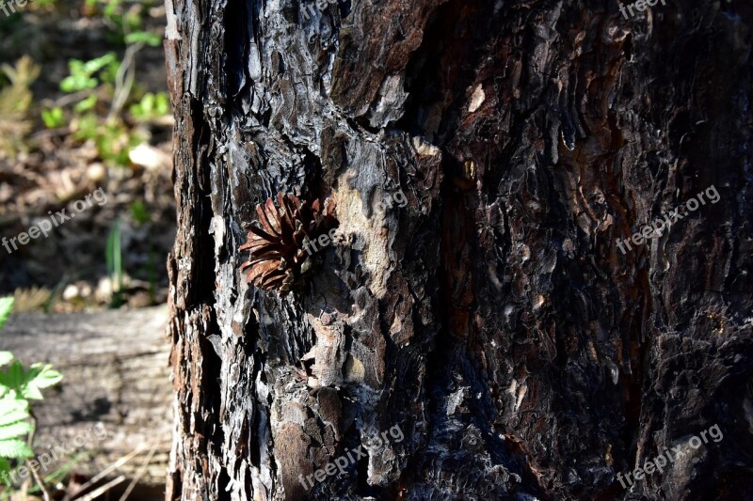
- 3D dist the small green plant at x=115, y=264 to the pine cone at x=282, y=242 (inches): 23.3
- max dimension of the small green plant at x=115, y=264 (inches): 3.9
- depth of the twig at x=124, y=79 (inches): 64.5
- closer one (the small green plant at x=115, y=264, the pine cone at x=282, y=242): pine cone
